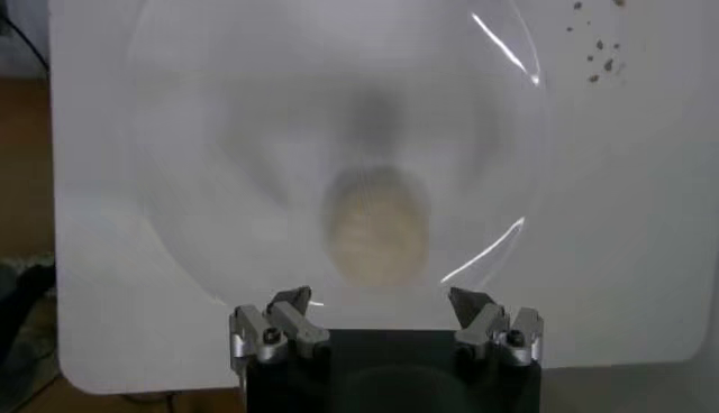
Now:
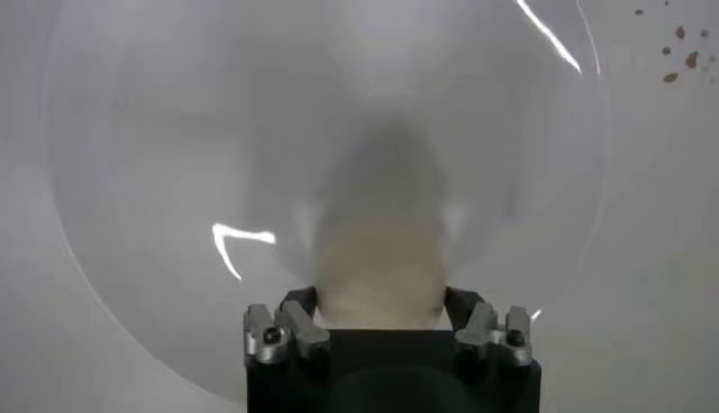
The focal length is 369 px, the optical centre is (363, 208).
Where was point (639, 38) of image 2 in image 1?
[570, 48]
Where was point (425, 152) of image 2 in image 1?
[409, 132]
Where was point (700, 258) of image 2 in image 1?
[619, 218]
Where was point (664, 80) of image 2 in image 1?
[589, 80]
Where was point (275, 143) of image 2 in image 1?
[293, 123]
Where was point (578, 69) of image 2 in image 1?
[523, 69]
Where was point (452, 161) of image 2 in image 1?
[430, 139]
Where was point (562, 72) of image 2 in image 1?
[510, 69]
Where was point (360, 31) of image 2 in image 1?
[359, 38]
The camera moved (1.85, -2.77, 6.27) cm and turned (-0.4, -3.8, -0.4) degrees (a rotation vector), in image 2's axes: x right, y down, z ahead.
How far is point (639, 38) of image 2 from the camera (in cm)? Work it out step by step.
Match in image 1: (570, 48)
Lens distortion: small
Corrected for the turn = (570, 48) rotated by (0.4, 3.8, 0.4) degrees = (605, 40)
Disparity in x = 605 − 639 = -34 px
Pixels from centre = 605 − 363 = 242 px
Depth = (focal length × move right − pixels from centre × move ahead) ÷ disparity = (369 × 1.85 − 242 × 6.27) ÷ (-34) = (682.65 − 1517.34) ÷ (-34) = -834.69 ÷ (-34) = 24.5 cm
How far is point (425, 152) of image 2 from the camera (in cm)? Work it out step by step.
Match in image 1: (409, 132)
Lens distortion: small
Corrected for the turn = (409, 132) rotated by (0.4, 3.8, 0.4) degrees = (435, 129)
Disparity in y = 129 − 152 = -23 px
Pixels from centre = 129 − 208 = -79 px
Depth = (focal length × move down − pixels from centre × move ahead) ÷ disparity = (369 × (-2.77) − (-79) × 6.27) ÷ (-23) = (-1022.13 − (-495.33)) ÷ (-23) = -526.8 ÷ (-23) = 22.9 cm
